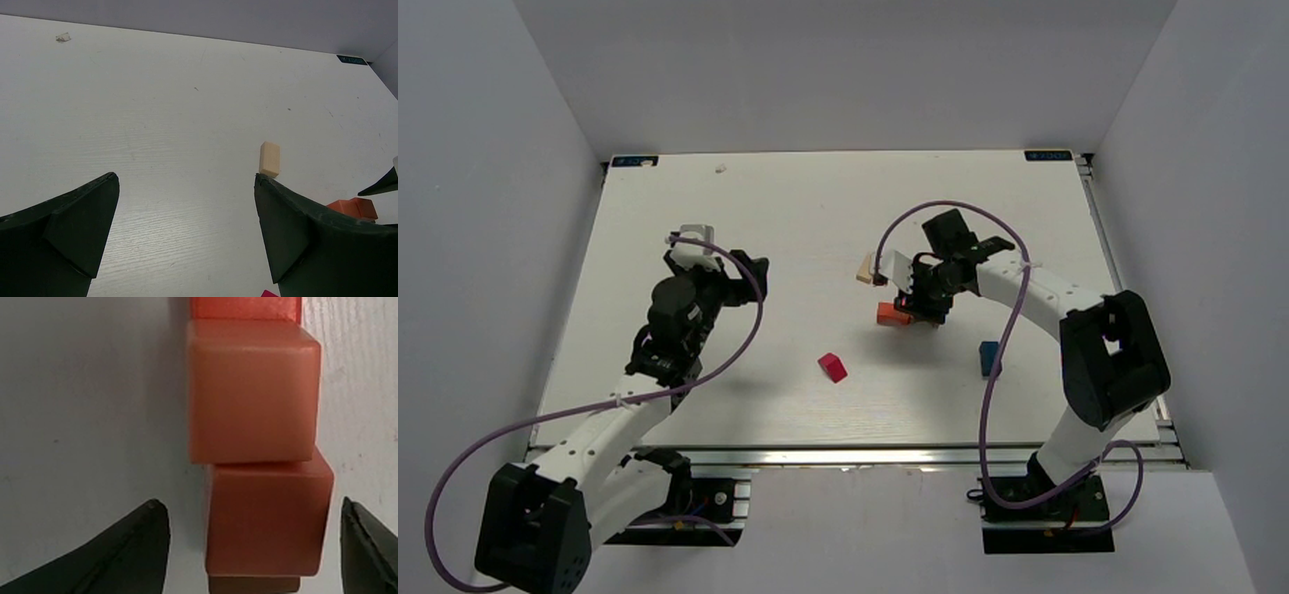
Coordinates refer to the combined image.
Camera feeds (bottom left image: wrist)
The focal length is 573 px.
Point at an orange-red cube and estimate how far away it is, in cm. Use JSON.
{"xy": [269, 514], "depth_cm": 14.0}
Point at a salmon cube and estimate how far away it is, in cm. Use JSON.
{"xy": [252, 390], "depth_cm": 12.9}
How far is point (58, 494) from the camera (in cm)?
19.3
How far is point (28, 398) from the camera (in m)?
0.179
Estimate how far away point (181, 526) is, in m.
0.205
